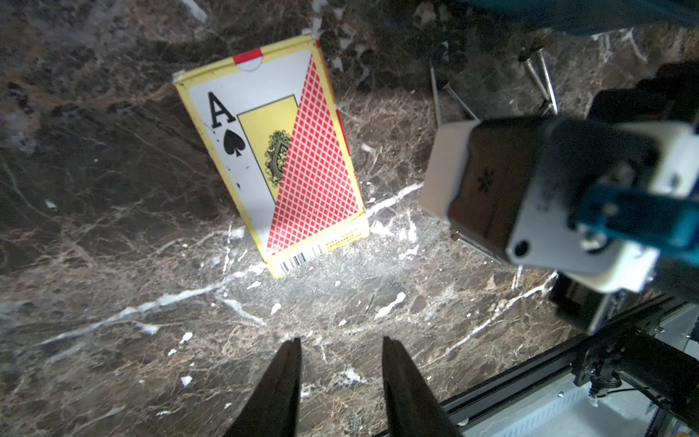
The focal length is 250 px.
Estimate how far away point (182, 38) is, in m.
0.114
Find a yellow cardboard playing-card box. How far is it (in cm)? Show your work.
Position in the image: (258, 99)
Edges: (222, 177), (340, 122)
Apparent size = sqrt((340 - 222)^2 + (177 - 122)^2) = 130 px
Actual size: about 6.4 cm
Distance = focal length * actual size / apparent size = 250 * 6.4 / 130 = 12.3 cm
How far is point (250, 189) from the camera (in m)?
0.123
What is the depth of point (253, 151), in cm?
11.9
